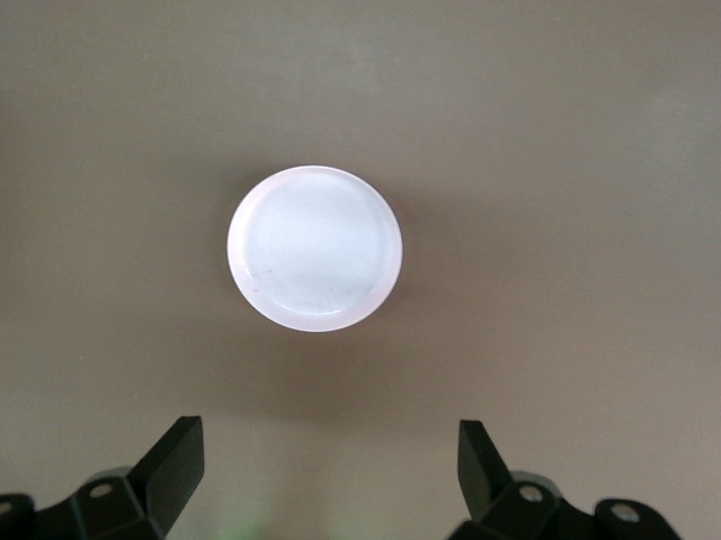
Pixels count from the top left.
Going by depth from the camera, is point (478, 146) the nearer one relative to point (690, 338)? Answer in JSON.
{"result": true}
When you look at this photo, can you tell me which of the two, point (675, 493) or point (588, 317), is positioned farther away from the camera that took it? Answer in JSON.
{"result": "point (675, 493)"}
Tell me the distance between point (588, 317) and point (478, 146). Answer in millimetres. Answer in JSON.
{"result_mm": 250}
